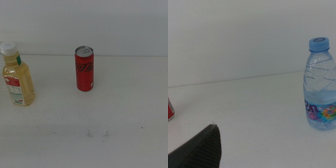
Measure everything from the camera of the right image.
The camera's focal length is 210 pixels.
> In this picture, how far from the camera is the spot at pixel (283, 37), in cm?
About 58 centimetres.
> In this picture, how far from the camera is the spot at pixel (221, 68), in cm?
About 66 centimetres.
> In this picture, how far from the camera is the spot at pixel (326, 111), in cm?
About 34 centimetres.
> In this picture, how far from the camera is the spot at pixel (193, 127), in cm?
About 47 centimetres.
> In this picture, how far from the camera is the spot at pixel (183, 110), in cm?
About 54 centimetres.
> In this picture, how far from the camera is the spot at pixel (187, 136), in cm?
About 44 centimetres.
